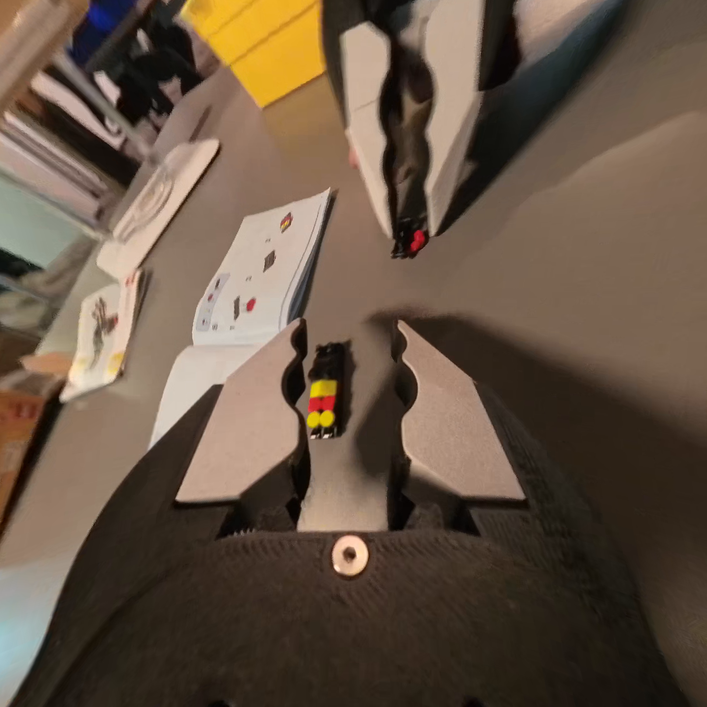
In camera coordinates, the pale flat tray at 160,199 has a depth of 16.0 in.
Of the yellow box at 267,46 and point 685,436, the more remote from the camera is the yellow box at 267,46.
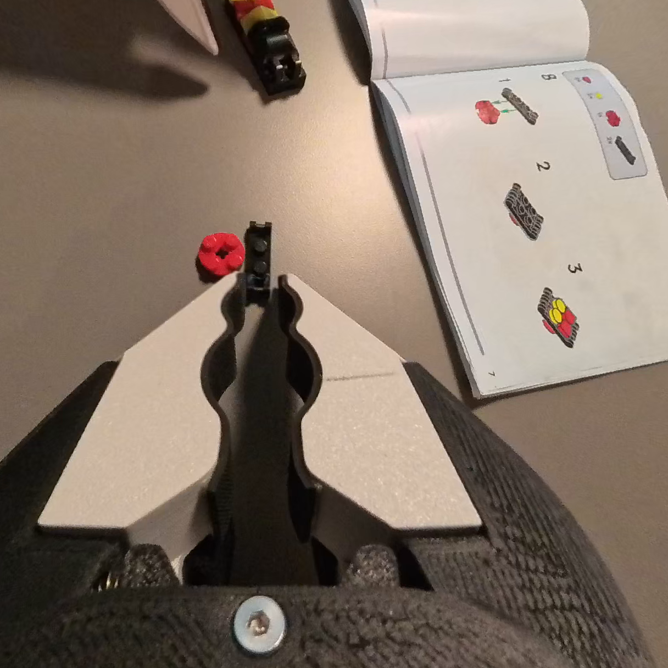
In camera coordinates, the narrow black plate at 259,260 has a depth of 6.0 in.
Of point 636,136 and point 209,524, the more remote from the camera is point 636,136.
